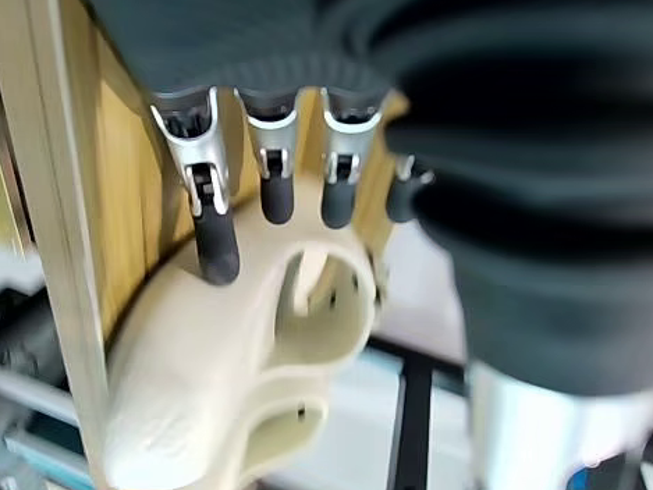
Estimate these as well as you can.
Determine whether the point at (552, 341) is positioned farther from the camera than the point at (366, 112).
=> No.
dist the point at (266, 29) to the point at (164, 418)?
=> Roughly 0.113m in a straight line.
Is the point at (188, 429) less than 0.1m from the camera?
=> No.
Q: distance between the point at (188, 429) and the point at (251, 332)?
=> Roughly 0.040m.
